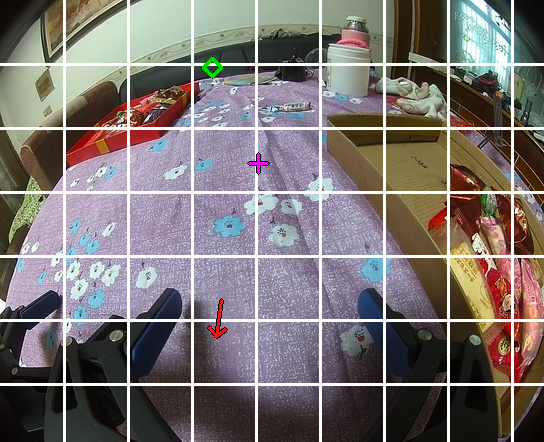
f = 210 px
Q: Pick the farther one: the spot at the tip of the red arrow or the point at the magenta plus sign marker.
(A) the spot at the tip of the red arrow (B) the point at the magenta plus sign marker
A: B
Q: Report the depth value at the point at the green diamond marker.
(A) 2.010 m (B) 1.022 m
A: B
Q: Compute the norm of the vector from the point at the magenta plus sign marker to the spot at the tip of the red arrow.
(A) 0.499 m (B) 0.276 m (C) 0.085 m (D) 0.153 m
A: D
